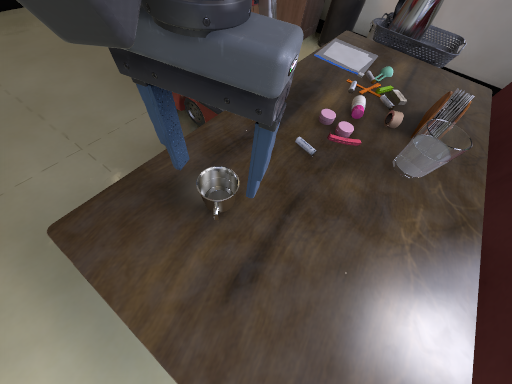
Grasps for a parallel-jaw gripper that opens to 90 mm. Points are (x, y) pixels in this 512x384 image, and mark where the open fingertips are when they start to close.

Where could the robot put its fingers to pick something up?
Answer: [[325, 132], [363, 142]]

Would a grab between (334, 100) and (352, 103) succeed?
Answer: No

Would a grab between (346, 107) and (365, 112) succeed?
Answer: Yes

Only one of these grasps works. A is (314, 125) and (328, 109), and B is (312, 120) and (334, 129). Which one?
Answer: A

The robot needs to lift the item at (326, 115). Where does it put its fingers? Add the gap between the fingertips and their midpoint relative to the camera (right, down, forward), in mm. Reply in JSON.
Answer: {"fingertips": [[315, 114], [337, 124]], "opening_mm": 56, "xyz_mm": [169, -175, 470]}

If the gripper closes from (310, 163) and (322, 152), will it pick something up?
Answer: No

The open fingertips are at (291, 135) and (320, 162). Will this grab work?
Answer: Yes

